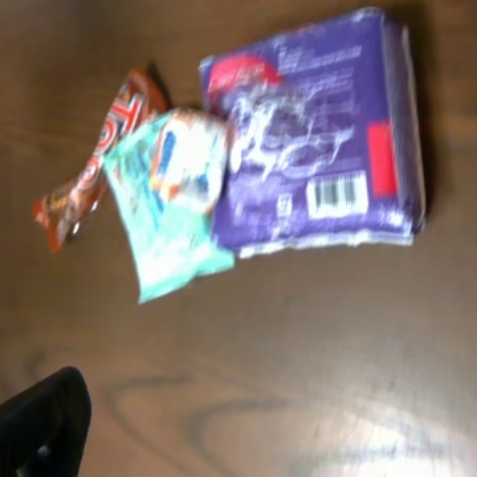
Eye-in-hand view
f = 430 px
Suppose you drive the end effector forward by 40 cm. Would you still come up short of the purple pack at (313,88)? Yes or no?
no

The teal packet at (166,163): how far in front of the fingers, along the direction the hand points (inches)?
6.7

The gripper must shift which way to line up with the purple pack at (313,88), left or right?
right

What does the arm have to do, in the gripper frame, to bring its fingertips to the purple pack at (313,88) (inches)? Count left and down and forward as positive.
-0.4, -1.9, 7.0

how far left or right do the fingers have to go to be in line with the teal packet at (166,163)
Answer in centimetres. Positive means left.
7.4

